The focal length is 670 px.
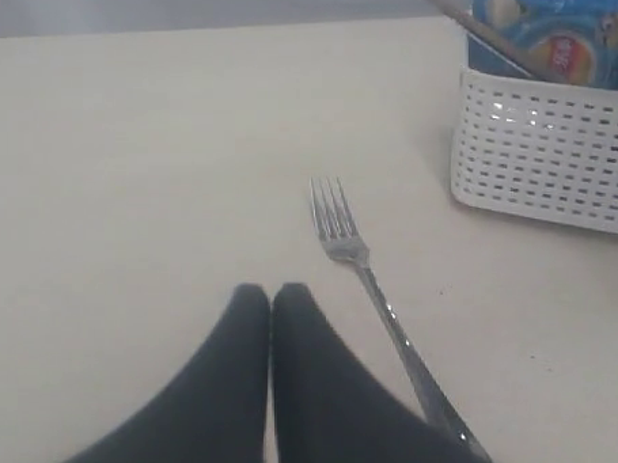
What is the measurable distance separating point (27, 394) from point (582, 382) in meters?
0.263

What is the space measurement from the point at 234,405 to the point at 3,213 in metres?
0.379

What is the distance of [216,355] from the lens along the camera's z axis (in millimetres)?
90

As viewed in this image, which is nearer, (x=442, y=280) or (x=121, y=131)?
(x=442, y=280)

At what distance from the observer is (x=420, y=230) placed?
16.78 inches

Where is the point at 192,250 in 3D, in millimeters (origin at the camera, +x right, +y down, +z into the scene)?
(-69, 11, 395)

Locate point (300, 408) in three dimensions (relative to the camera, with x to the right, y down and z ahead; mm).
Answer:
(-1, 20, 77)

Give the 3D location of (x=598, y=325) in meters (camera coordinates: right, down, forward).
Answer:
(0.154, 0.049, 0.376)

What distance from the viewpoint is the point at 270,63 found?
603 millimetres

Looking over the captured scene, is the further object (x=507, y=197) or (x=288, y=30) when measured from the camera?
(x=288, y=30)

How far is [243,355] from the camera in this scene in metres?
0.090

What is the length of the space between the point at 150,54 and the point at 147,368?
361 millimetres

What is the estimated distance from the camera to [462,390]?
1.094 ft

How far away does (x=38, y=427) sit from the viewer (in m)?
0.299

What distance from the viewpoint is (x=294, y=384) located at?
83mm

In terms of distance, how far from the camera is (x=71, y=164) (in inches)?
17.89

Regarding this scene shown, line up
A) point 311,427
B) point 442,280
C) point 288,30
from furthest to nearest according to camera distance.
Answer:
1. point 288,30
2. point 442,280
3. point 311,427

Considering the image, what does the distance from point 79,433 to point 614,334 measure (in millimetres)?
273

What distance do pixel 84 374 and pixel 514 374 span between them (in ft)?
0.682

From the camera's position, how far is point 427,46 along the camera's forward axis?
0.655 meters

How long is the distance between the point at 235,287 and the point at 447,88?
0.309 meters

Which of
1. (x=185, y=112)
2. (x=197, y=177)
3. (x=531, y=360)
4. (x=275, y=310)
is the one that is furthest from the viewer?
(x=185, y=112)

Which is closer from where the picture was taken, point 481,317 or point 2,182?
point 481,317
